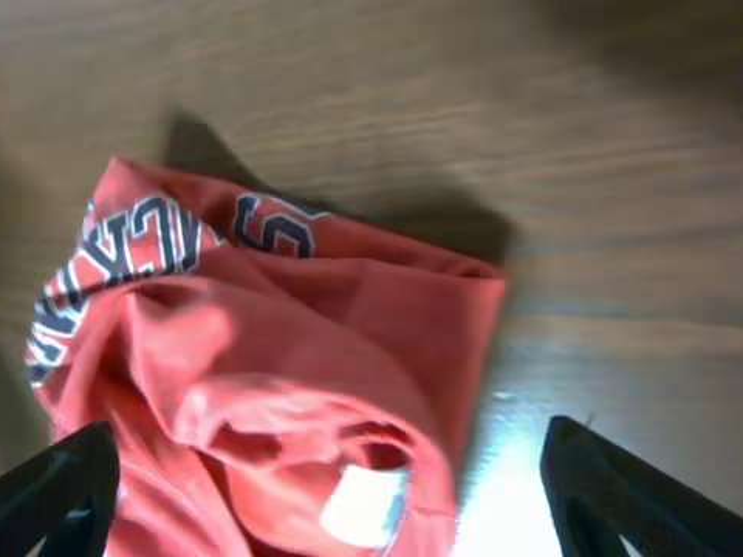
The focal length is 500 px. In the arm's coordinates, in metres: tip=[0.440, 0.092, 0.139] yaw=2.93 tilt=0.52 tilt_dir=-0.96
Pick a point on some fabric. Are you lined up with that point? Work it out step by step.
Fabric: pixel (257, 330)
Spot straight below the gripper: (441, 339)
Gap right in the image ≈ -0.063 m
Gap up in the image ≈ 0.006 m
Image right, in the arm's axes = (cos(yaw), sin(yaw)) = (cos(2.93), sin(2.93)) = (-0.978, 0.210)
Image up, in the arm's axes = (-sin(yaw), cos(yaw)) = (-0.210, -0.978)
Move = gap right × image right + gap up × image up = -0.063 × (-0.978, 0.210) + 0.006 × (-0.210, -0.978) = (0.060, -0.019) m
New position = tip + move = (0.440, 0.092) + (0.060, -0.019) = (0.500, 0.073) m
Length of the move = √(0.060² + (-0.019)²) = 0.063 m
Lined up (within 0.02 m)? 0.063 ≥ 0.02, so no
